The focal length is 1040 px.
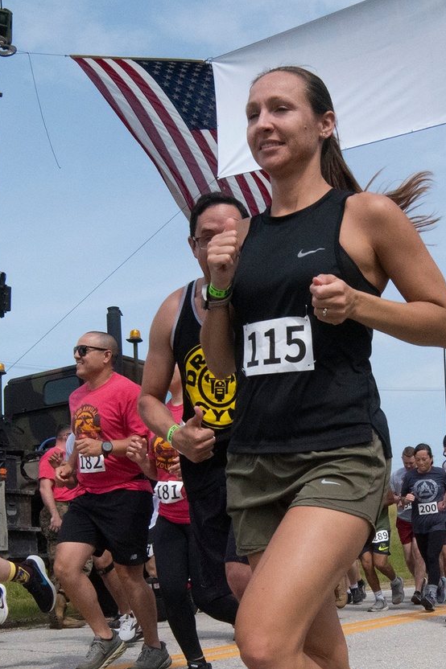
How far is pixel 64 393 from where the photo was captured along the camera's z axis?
12.5m

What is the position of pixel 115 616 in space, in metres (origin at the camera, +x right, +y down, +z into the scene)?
(-0.96, 2.53, 9.26)

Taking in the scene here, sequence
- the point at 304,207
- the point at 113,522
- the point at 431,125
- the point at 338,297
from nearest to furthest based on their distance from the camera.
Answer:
the point at 338,297 → the point at 304,207 → the point at 113,522 → the point at 431,125

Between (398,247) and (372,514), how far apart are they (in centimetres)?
67

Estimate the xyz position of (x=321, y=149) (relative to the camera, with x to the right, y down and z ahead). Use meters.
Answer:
(0.28, -0.52, 2.95)

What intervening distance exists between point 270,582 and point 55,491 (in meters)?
7.98

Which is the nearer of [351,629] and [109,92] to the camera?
[351,629]

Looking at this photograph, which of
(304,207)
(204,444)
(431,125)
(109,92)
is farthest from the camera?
(109,92)

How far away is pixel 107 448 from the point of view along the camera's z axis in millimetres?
5790

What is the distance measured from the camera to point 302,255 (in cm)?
261

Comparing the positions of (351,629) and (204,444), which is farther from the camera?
(351,629)

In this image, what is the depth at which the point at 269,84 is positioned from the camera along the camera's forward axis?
283 cm

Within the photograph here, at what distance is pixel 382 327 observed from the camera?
98.7 inches

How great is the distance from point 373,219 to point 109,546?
145 inches

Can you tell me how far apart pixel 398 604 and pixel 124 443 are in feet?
24.4

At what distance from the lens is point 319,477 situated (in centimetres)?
243

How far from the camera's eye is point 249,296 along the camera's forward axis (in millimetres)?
2665

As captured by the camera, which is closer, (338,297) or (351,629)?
(338,297)

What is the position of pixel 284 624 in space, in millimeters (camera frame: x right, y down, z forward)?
(131, 618, 2197)

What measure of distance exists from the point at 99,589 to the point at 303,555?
7.33 meters

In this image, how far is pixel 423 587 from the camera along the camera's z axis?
11.4 metres

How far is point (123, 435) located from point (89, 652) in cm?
125

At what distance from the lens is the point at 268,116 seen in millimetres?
2794
